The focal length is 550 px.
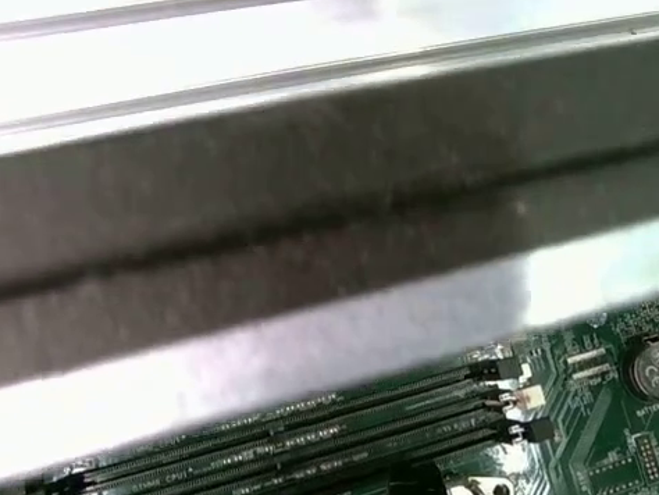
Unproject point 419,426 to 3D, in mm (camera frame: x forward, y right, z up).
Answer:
(175, 29, -58)

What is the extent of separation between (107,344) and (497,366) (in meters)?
0.158

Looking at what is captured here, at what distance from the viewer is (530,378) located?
181mm

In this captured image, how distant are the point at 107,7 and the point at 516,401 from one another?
0.210 meters

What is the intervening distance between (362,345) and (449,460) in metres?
0.158

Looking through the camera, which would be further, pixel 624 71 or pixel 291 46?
pixel 291 46

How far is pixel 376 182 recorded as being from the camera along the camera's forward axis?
0.035m

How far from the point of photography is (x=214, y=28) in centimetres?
22.4

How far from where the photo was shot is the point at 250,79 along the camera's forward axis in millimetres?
222

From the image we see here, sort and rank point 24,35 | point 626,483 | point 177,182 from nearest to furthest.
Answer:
point 177,182
point 626,483
point 24,35

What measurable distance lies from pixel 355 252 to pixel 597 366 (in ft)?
0.596

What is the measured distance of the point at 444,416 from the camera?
0.176 meters

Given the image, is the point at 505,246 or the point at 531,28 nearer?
the point at 505,246

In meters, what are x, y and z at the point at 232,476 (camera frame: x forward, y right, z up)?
(0.168, -0.029, -0.070)

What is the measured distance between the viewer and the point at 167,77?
0.720ft

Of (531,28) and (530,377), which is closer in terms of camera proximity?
(530,377)

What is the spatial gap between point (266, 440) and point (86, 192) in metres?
0.152

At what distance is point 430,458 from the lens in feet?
0.568

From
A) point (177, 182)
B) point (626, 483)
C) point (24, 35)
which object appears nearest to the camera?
point (177, 182)

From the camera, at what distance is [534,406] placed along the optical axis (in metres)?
0.170

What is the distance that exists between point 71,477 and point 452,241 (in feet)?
0.542

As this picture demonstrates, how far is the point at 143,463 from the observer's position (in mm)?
167

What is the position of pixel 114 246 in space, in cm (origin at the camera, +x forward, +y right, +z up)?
(3.3, -1.2, 0.0)
